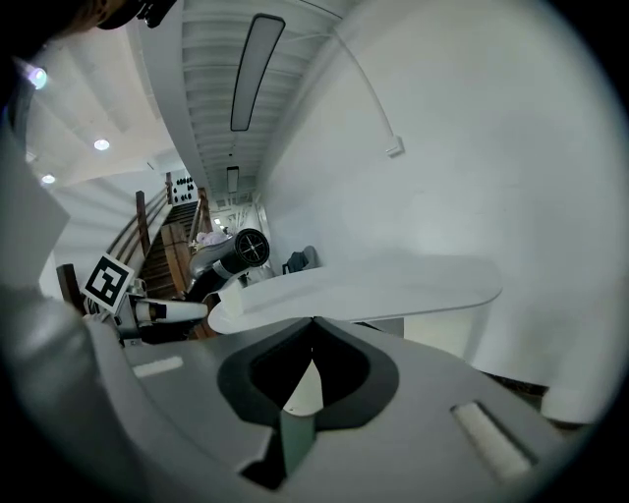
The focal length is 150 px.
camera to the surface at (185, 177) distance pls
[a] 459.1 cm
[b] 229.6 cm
a
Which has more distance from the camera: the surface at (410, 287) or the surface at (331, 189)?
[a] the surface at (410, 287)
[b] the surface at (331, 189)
b
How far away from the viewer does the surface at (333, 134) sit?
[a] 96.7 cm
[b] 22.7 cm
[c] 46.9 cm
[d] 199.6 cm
a
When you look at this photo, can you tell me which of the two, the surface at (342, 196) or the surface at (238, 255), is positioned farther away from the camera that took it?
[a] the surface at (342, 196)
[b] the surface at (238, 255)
a
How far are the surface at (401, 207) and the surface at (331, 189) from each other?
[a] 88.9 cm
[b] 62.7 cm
b
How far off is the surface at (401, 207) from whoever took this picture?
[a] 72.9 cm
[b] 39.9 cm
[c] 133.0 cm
a
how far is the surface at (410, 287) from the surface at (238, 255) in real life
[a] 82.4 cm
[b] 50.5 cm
b
